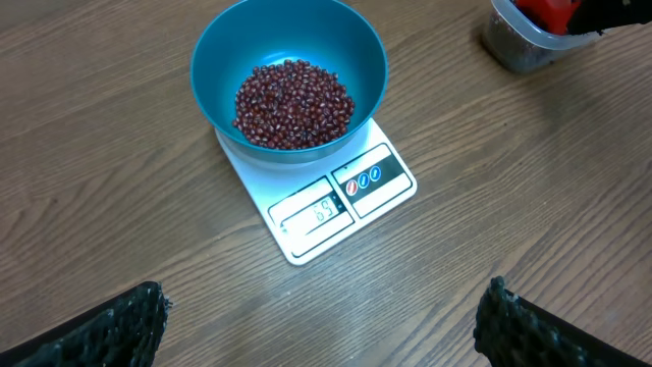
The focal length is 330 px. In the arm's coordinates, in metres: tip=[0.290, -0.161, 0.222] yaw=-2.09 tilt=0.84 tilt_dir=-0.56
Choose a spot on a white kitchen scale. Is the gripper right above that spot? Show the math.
White kitchen scale: at (320, 198)
Where the gripper would land: (314, 312)
Gap right in the picture ≈ 0.003 m
Gap up in the picture ≈ 0.105 m
Picture right, in the arm's axes = (cos(yaw), sin(yaw)) = (cos(-2.09), sin(-2.09)) = (-0.496, -0.868)
Picture up, in the arm's axes = (-sin(yaw), cos(yaw)) = (0.868, -0.496)
Move = gap right × picture right + gap up × picture up = 0.003 × (-0.496, -0.868) + 0.105 × (0.868, -0.496) = (0.090, -0.055) m
Goal = tip + move = (0.290, -0.161) + (0.090, -0.055) = (0.380, -0.216) m
Distance to move = √(0.090² + (-0.055)²) = 0.105 m
Lined up (within 0.02 m)? 0.105 ≥ 0.02, so no
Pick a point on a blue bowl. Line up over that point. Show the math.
Blue bowl: at (266, 32)
Where the gripper would land: (314, 312)
Gap right in the picture ≈ -0.056 m
Gap up in the picture ≈ 0.264 m
Picture right, in the arm's axes = (cos(yaw), sin(yaw)) = (cos(-2.09), sin(-2.09)) = (-0.496, -0.868)
Picture up, in the arm's axes = (-sin(yaw), cos(yaw)) = (0.868, -0.496)
Move = gap right × picture right + gap up × picture up = -0.056 × (-0.496, -0.868) + 0.264 × (0.868, -0.496) = (0.257, -0.082) m
Goal = tip + move = (0.290, -0.161) + (0.257, -0.082) = (0.547, -0.243) m
Distance to move = √(0.257² + (-0.082)²) = 0.270 m
Lined up before moving (within 0.02 m)? 0.270 ≥ 0.02, so no
